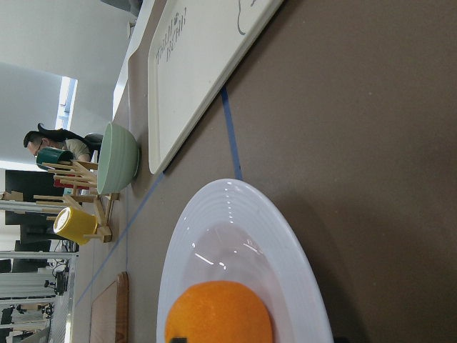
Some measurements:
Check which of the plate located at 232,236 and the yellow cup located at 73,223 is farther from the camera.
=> The yellow cup.
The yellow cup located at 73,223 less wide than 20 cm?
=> Yes
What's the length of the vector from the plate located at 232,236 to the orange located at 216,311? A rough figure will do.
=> Roughly 5 cm in a straight line.
